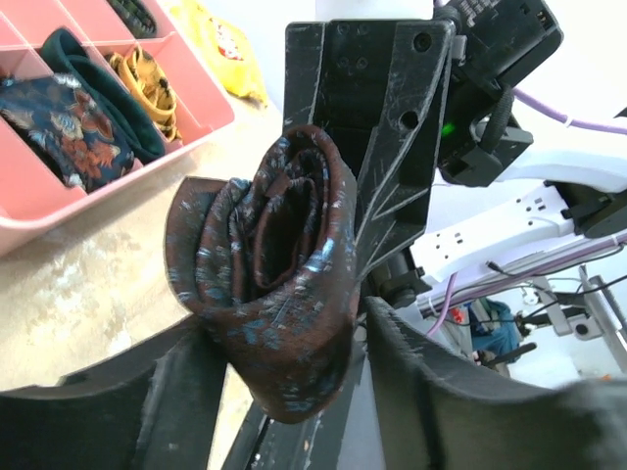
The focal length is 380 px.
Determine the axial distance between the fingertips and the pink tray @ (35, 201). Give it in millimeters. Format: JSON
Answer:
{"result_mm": 113}
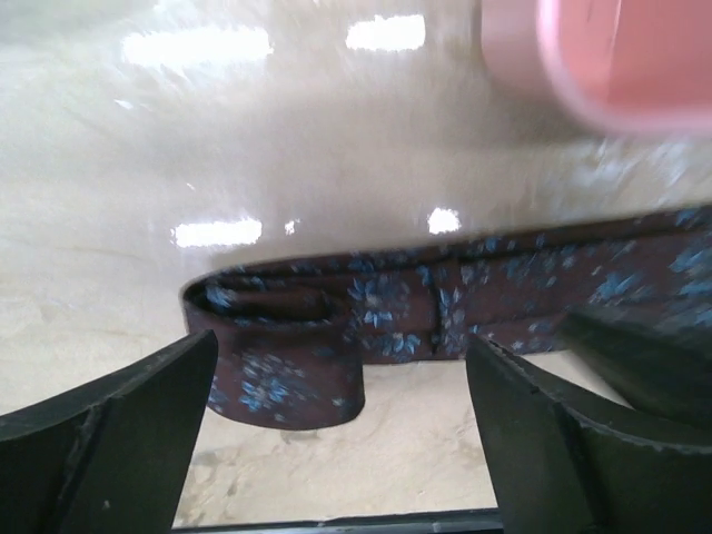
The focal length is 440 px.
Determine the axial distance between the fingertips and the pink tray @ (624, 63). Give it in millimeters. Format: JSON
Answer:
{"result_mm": 92}
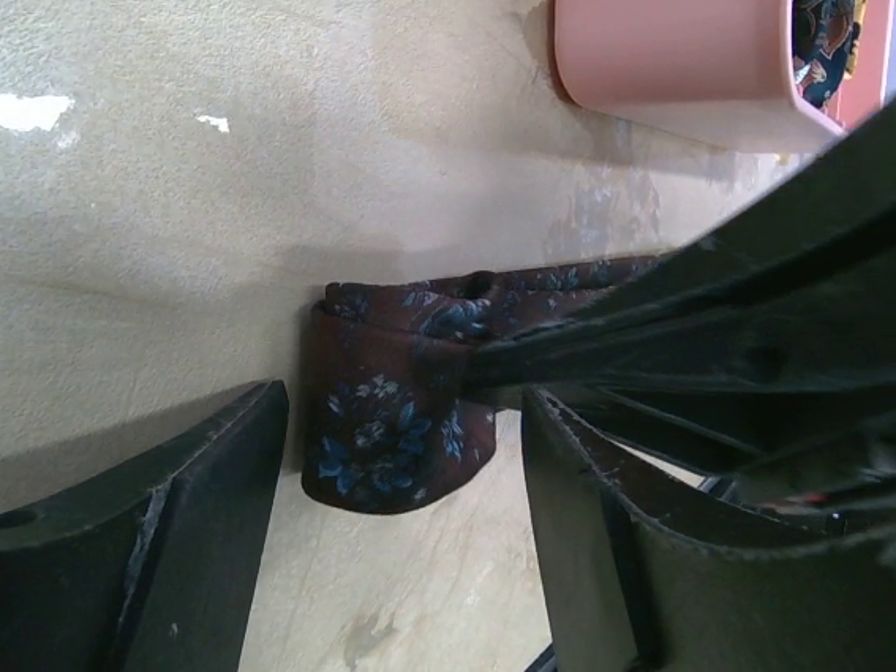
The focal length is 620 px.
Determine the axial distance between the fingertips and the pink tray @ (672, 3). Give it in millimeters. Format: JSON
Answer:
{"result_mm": 124}
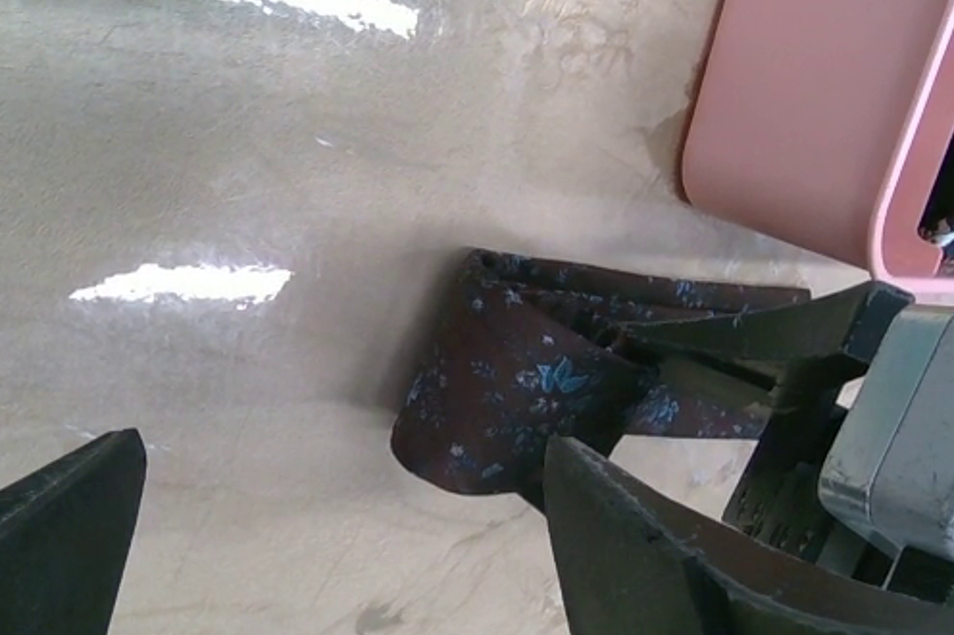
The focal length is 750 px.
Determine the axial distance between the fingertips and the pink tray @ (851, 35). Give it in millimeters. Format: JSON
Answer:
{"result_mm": 134}
